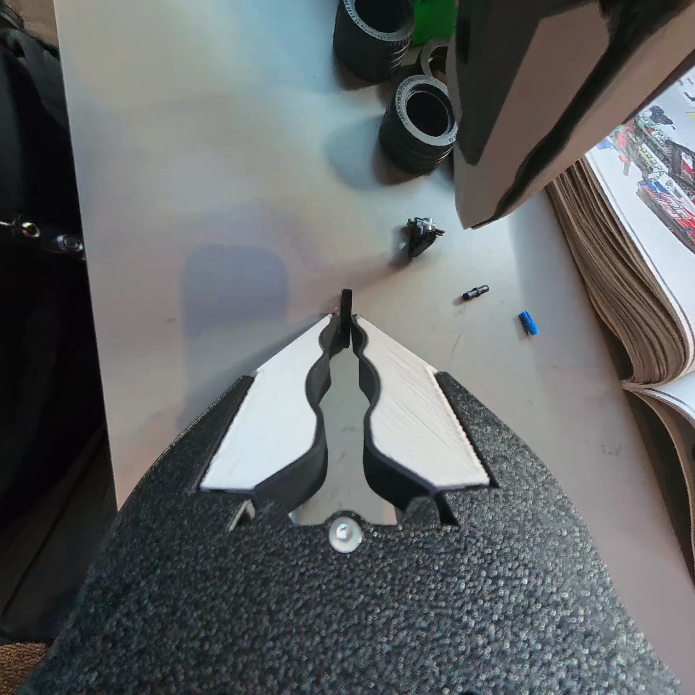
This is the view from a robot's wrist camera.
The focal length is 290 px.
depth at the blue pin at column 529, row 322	18.2 cm
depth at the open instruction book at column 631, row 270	17.7 cm
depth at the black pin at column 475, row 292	17.4 cm
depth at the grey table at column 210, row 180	14.7 cm
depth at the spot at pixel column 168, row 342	13.4 cm
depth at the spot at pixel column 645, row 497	19.5 cm
